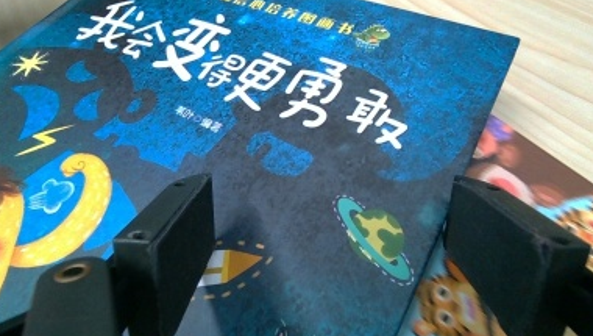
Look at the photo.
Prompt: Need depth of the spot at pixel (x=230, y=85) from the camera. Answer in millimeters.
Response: Looks like 128 mm.

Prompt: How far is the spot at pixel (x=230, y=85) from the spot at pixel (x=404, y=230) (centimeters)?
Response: Best guess: 8.2 cm.

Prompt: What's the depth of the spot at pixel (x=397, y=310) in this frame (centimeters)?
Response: Roughly 7.8 cm from the viewpoint.

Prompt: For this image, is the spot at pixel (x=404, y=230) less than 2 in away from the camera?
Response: no

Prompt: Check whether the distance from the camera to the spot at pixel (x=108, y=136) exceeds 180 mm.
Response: no

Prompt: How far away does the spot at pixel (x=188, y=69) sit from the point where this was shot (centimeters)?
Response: Somewhere near 13.9 cm.

